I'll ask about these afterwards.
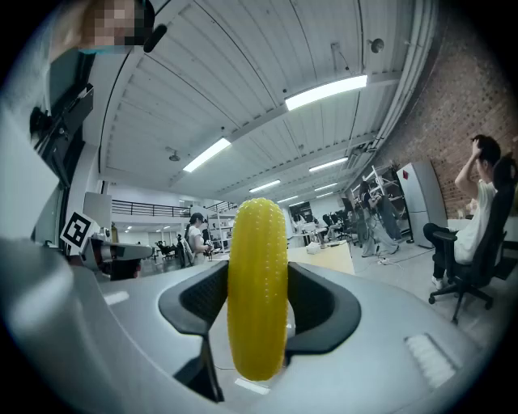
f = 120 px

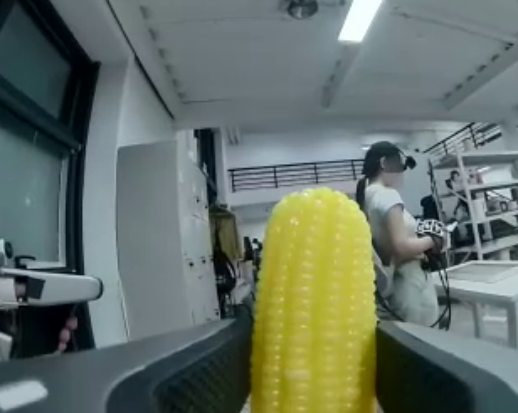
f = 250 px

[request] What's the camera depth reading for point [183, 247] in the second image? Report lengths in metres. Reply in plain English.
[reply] Approximately 1.56 m.
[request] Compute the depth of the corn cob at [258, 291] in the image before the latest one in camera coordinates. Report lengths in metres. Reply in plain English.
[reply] It's roughly 0.07 m from the lens.
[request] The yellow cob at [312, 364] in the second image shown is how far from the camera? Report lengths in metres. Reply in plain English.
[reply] The depth is 0.08 m.
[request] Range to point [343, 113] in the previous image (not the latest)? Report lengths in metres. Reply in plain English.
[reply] Roughly 1.86 m.
